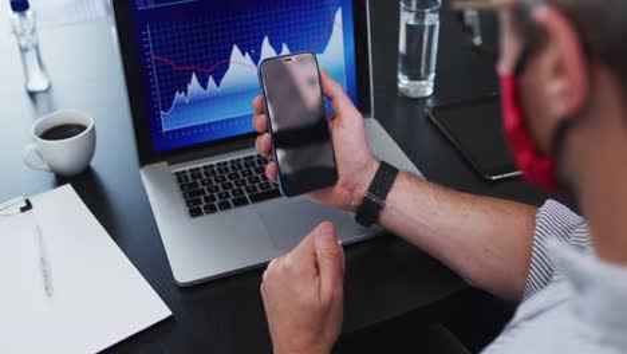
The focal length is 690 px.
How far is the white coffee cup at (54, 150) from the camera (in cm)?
99.8
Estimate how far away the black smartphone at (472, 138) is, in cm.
109.7
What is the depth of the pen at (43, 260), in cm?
85.3
